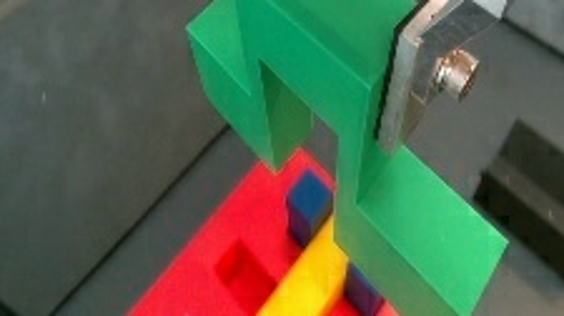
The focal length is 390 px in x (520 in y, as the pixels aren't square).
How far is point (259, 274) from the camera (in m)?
0.395
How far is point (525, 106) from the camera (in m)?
0.511
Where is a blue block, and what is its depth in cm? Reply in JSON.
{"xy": [309, 204], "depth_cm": 33.7}
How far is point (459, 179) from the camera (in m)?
0.467
